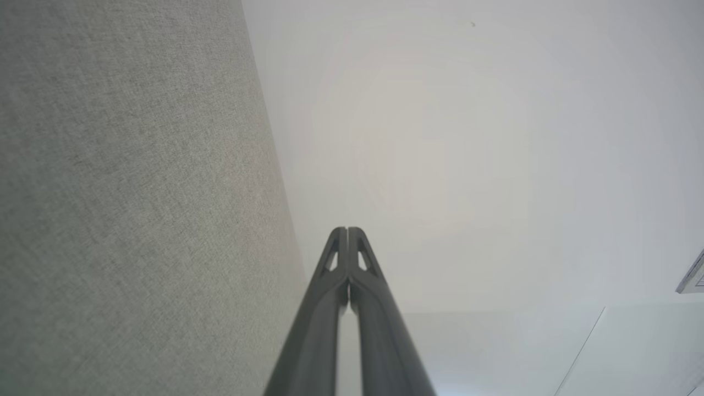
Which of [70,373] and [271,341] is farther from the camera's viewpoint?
[271,341]

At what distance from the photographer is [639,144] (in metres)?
0.474

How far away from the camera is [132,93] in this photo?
0.508 ft

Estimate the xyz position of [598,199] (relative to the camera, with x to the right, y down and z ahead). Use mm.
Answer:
(511, 26, 549)

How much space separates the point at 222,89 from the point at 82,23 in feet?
0.427

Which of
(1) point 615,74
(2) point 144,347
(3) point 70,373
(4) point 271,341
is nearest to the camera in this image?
(3) point 70,373

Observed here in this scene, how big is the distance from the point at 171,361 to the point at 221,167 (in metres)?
0.150

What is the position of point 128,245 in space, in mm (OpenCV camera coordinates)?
(-125, 32, 145)

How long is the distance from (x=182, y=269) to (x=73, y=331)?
0.070m

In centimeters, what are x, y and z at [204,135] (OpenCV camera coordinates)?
(-12.3, -4.3, 22.0)

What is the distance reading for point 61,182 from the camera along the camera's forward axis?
0.115m

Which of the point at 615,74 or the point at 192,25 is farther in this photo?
the point at 615,74

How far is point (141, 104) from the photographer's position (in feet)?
0.528

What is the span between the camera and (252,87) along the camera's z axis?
1.106ft

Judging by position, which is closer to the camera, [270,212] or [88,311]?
[88,311]

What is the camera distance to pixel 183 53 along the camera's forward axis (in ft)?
0.669

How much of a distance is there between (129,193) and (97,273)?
45 mm

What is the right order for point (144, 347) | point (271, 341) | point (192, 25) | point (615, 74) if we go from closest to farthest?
point (144, 347) < point (192, 25) < point (271, 341) < point (615, 74)

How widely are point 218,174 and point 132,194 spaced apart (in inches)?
3.39

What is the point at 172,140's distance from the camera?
184 millimetres

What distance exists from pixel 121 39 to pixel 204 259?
15.4 cm

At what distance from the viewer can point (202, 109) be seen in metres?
0.221

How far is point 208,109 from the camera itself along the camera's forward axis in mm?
228
